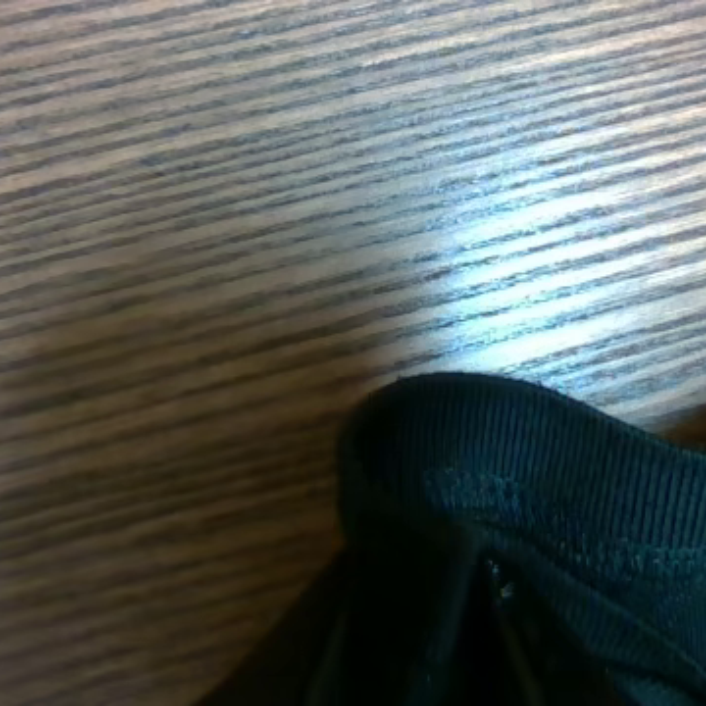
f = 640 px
what move, relative to the hand itself, reaches the fabric at (x=585, y=565)
1. right: 24 mm, up: 2 mm, forward: 1 mm 2. left: 24 mm, up: 2 mm, forward: 1 mm
Answer: 1
